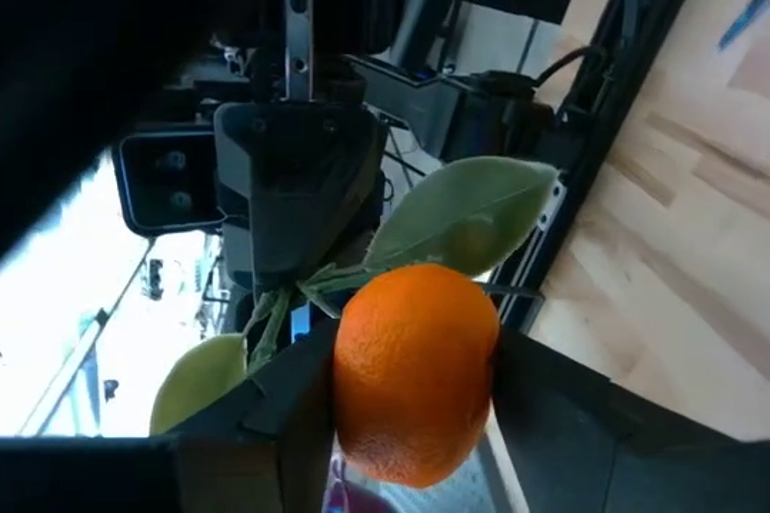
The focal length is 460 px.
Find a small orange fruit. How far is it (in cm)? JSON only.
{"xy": [417, 333], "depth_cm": 8.5}
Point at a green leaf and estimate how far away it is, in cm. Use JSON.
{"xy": [465, 233], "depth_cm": 13.1}
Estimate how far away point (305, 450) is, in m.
0.073
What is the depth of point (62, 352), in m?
3.558
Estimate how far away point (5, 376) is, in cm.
322.8
